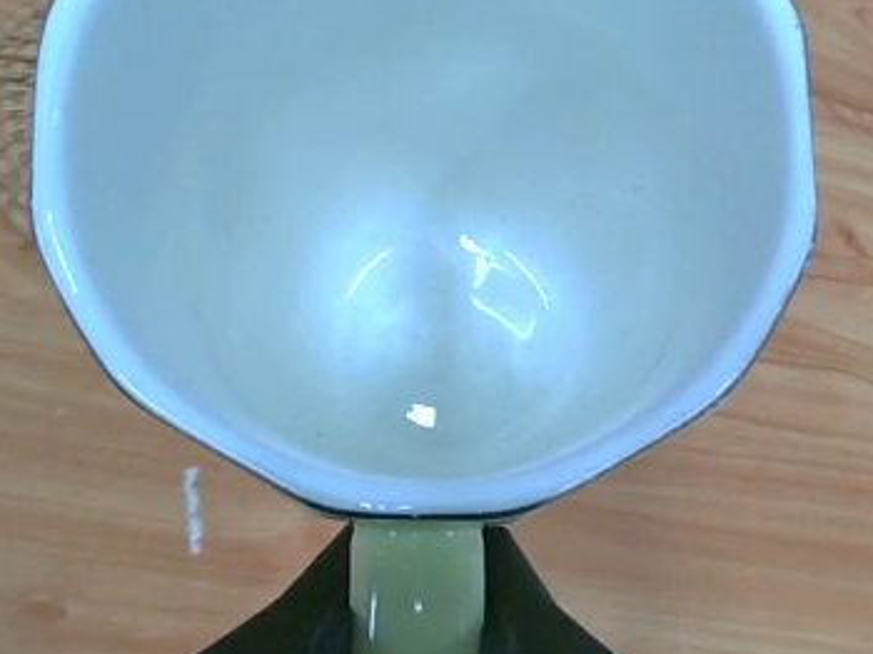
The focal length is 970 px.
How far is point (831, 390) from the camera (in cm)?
37.0
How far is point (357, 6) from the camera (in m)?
0.123
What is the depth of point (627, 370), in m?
0.124
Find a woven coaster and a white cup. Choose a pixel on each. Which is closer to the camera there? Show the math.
Woven coaster: at (3, 68), depth ≈ 29.7 cm
White cup: at (422, 143), depth ≈ 13.7 cm
Depths: 13.7 < 29.7
Answer: white cup
